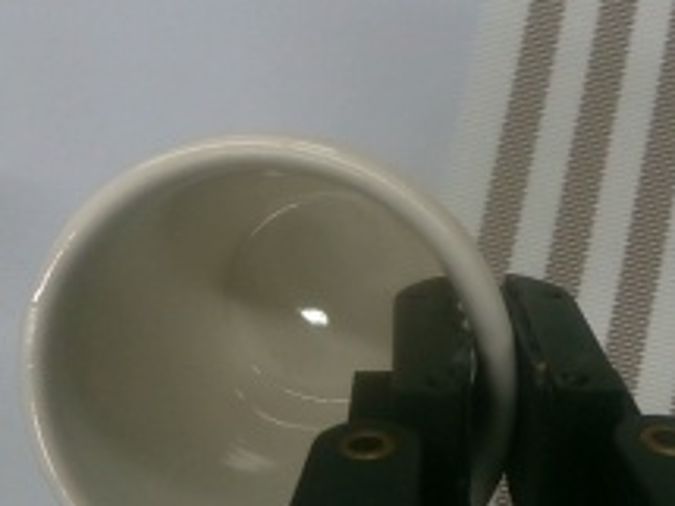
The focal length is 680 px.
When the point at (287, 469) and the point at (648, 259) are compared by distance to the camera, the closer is the point at (287, 469).
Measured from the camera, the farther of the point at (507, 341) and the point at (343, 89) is the point at (343, 89).
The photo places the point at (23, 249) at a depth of 9.7 inches.
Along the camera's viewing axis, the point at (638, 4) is 8.4 inches out.
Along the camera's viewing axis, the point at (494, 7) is 8.8 inches out.
